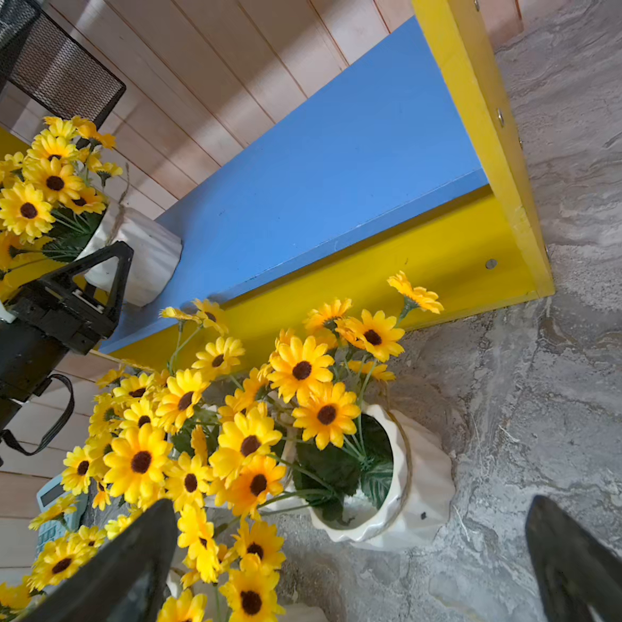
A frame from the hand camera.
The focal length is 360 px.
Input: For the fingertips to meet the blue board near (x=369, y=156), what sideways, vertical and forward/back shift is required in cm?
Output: right 0.9 cm, up 6.8 cm, forward 22.6 cm
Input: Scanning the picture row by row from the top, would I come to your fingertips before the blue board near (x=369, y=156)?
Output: no
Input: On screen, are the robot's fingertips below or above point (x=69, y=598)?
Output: above
